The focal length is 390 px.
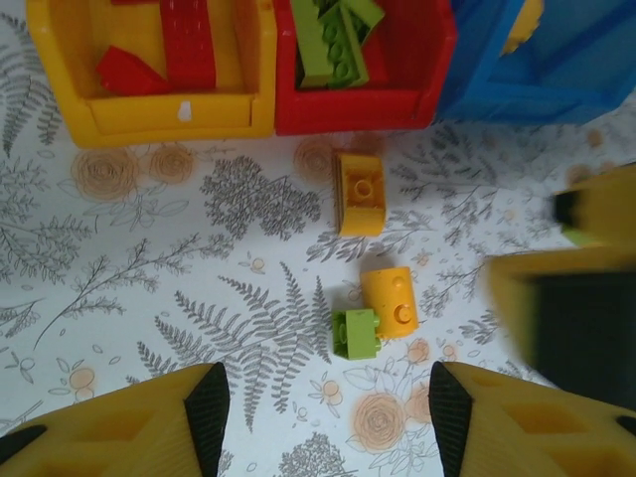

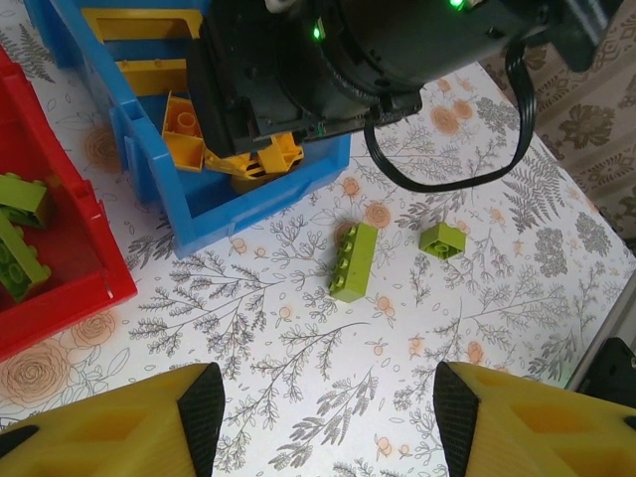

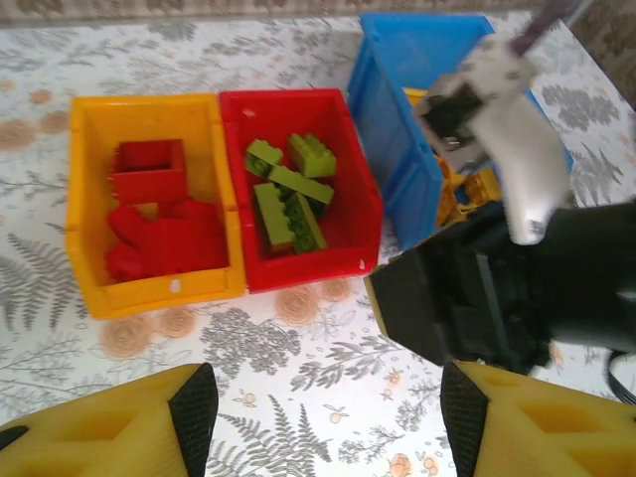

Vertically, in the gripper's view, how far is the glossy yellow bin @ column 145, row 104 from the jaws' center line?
3.2cm up

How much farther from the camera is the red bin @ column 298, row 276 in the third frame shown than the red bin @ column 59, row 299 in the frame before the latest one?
10.8cm

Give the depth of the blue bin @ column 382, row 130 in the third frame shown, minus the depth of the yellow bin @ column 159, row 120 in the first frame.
15.9cm

